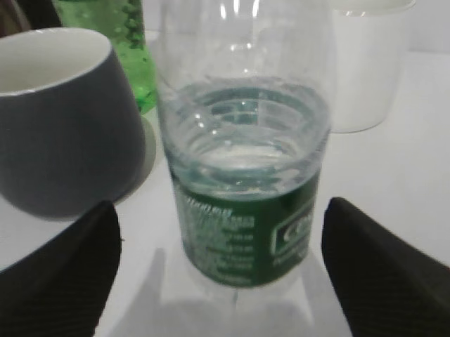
* **sideways alignment to the cup at column 72, row 145:** 7 cm left
* **fingers to the cup at column 72, row 145 forward along the approach axis:** 6 cm
